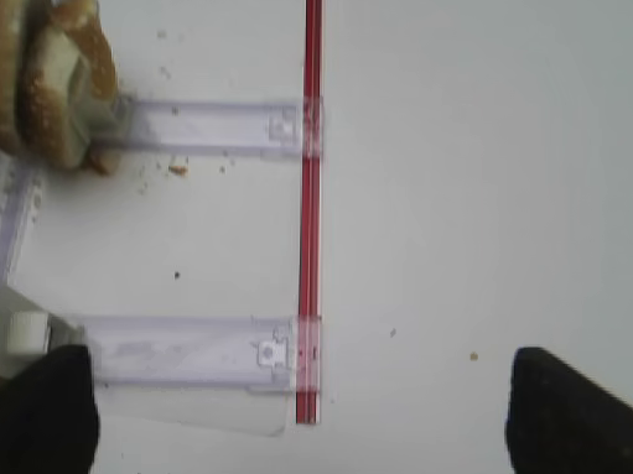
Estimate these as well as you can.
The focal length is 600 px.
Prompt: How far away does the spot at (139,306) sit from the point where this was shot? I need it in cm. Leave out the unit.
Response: 31.5

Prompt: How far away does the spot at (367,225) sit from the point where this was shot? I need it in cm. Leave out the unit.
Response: 33.8

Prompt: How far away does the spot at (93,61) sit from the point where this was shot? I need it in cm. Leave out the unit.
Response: 28.5

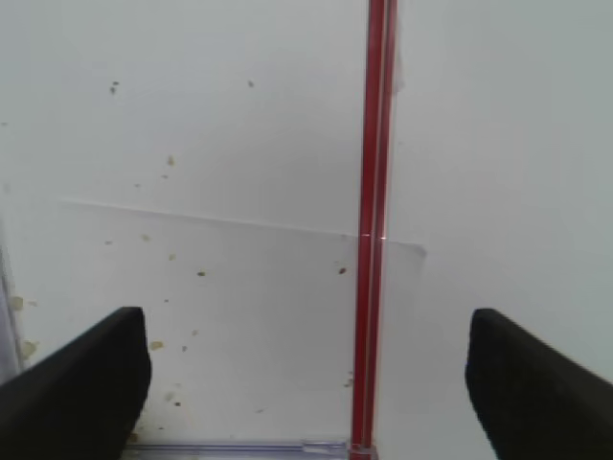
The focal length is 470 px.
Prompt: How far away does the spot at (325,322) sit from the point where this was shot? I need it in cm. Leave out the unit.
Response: 21.5

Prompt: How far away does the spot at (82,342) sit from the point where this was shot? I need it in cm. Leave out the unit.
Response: 9.6

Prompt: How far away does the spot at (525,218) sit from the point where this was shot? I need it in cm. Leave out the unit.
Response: 20.3

